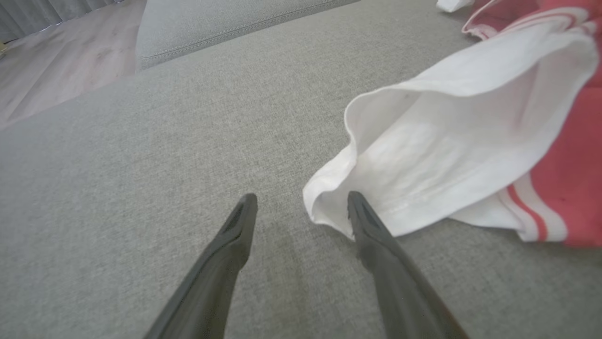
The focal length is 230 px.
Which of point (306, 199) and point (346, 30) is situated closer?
point (306, 199)

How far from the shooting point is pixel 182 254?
108mm

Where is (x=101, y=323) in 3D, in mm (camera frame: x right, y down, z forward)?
(-87, 63, 95)

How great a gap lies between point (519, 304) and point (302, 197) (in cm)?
9.6

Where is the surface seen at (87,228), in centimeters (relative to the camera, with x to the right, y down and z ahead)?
(-12.0, 2.7, 12.4)

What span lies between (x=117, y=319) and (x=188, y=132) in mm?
113

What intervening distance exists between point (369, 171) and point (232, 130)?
9.5 cm

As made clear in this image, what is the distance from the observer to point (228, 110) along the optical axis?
16.6cm

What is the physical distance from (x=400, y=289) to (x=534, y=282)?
6.7 cm

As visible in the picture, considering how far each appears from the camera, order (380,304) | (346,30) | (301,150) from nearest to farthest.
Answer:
(380,304) → (301,150) → (346,30)

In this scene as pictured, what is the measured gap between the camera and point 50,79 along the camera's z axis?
1.33 meters

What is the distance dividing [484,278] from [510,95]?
0.07 m

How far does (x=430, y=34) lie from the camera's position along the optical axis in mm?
189

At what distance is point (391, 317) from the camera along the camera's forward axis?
0.07m

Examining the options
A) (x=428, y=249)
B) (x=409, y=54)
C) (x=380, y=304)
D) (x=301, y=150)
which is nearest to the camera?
(x=380, y=304)

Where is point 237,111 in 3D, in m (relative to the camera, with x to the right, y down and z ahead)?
(-0.046, -0.049, 0.164)

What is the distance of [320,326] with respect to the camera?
0.09 m

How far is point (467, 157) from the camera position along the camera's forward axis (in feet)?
0.32

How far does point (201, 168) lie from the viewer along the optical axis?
0.14m

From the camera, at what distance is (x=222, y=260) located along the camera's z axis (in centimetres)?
7.1

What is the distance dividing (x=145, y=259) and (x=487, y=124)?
16.6cm

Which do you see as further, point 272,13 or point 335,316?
point 272,13

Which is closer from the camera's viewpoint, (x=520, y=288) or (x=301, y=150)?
(x=520, y=288)
